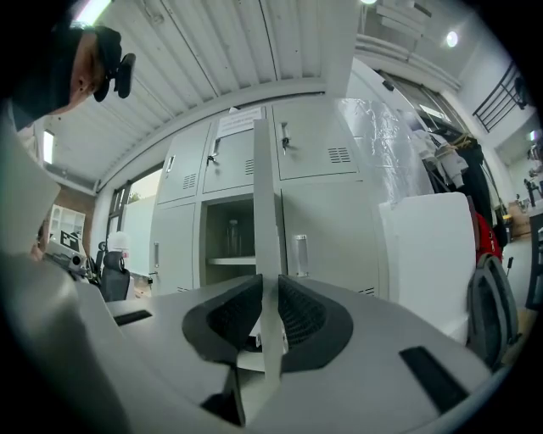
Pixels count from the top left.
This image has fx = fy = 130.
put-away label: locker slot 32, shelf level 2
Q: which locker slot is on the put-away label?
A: The label says locker slot 32.
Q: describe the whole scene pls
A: A gripper with dark pads faces a set of pale metal lockers in a room with a white ribbed ceiling and bright lights. An open locker door is seen nearly edge-on in the middle, next to a compartment with a shelf. Clothes hang on the right with a grey backpack-like item below, and a dark office chair is off to the left.
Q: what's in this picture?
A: A fisheye wrist view of a gripper in front of a bank of light grey metal lockers, with one compartment open.
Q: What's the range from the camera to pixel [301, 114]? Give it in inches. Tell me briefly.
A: From where the picture was taken, pixel [301, 114] is about 17.8 inches away.
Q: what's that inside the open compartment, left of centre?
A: It's a clear, bottle-like container standing on the shelf.
